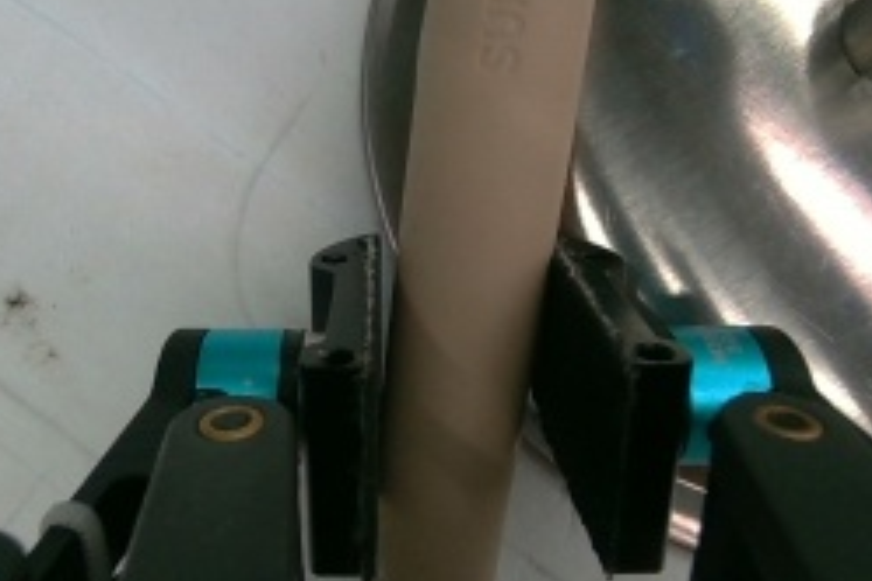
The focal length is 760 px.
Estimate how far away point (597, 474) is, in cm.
7.4
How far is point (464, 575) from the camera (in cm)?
8.7
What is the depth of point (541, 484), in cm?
11.1
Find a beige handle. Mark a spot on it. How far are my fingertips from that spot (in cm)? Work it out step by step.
Where the fingertips would meet: pixel (442, 315), depth ≈ 11.2 cm
Beige handle: pixel (509, 19), depth ≈ 8.3 cm
Ahead = object depth − fingertip depth = 8.3 − 11.2 = -2.9 cm
Right of the fingertips ≈ 0.5 cm
Down from the fingertips ≈ -3.4 cm
Straight-line distance = √(ahead² + right² + down²) = √((-2.9)² + 0.5² + (-3.4)²) = 4.5 cm
